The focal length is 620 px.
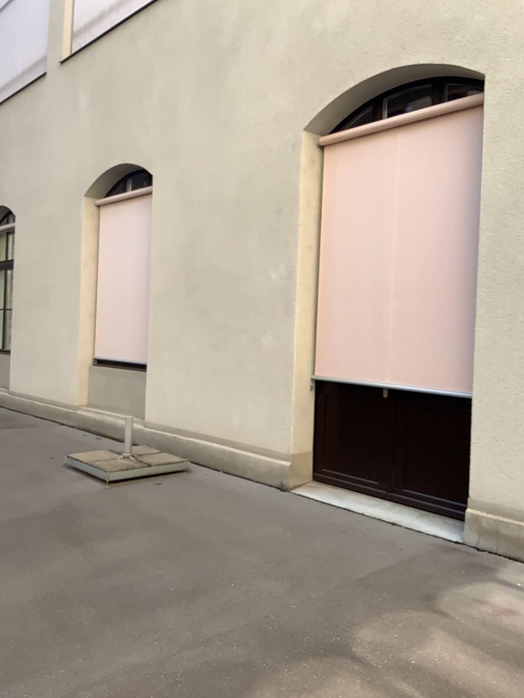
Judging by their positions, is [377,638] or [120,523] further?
[120,523]

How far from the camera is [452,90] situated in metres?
4.60

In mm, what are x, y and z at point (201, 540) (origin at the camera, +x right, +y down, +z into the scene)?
(-389, 1234, 4014)

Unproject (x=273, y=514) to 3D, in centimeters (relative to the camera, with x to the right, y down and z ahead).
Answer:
(9, 123, 462)

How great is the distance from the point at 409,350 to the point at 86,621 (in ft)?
9.83

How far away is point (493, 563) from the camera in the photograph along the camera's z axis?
12.4ft

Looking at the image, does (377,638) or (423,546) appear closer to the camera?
(377,638)

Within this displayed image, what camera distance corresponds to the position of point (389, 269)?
16.2ft

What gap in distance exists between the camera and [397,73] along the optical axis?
183 inches

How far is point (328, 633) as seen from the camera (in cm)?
286

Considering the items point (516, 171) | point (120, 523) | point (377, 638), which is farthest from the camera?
point (120, 523)

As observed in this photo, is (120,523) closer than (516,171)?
No

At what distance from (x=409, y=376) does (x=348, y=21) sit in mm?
2874

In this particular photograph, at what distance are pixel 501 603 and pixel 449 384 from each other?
1656mm

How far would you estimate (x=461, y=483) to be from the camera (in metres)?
4.82

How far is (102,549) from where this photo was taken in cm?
381

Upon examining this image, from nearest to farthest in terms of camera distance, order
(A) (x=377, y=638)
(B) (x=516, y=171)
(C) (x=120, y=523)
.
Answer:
(A) (x=377, y=638) → (B) (x=516, y=171) → (C) (x=120, y=523)

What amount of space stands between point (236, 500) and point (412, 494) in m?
1.38

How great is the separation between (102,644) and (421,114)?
4.14 meters

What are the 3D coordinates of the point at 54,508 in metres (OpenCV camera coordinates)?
(-1.51, 1.16, 4.54)

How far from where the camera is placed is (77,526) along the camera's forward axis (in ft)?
13.8

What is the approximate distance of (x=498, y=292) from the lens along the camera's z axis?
400cm

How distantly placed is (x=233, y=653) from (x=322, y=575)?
0.97 m
